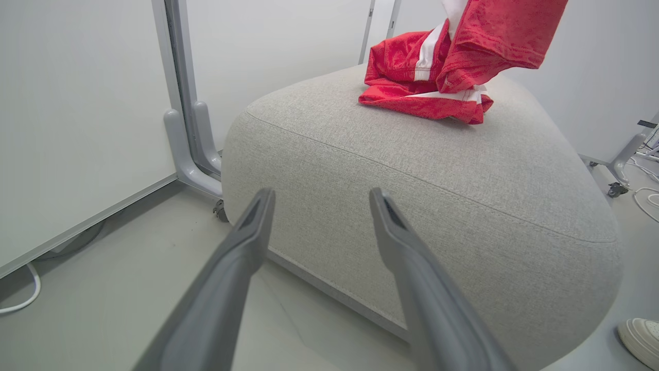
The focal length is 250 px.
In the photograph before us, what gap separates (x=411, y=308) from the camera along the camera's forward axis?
67 millimetres

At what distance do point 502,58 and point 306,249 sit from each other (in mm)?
346

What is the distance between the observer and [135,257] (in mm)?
517

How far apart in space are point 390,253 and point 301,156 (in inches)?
10.27

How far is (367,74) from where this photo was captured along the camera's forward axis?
0.415 meters

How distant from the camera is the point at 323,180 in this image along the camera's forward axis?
1.055 ft

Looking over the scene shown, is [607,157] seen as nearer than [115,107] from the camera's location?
No

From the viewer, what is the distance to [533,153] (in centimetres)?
31.8

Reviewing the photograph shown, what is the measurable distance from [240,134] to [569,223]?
41.9 cm

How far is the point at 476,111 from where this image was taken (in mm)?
324

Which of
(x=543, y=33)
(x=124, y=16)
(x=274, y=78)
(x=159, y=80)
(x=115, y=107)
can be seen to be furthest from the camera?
(x=274, y=78)

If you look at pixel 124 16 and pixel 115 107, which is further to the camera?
pixel 115 107

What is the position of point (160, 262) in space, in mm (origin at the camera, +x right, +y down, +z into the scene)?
(-359, 178, 519)

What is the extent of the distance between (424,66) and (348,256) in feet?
0.907

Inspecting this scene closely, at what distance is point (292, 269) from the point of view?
46.9 cm

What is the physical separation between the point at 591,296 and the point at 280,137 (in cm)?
38.6

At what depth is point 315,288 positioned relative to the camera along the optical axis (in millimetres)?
522

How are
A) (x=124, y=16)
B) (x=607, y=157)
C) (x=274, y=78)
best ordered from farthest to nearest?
1. (x=607, y=157)
2. (x=274, y=78)
3. (x=124, y=16)

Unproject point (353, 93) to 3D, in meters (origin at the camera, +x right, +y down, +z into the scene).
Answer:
(0.038, -0.139, 0.415)

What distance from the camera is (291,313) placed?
0.475 m

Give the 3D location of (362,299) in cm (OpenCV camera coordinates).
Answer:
(4.8, 18.4, 37.8)

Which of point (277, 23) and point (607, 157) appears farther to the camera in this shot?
point (607, 157)

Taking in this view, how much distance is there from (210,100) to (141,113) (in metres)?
0.179
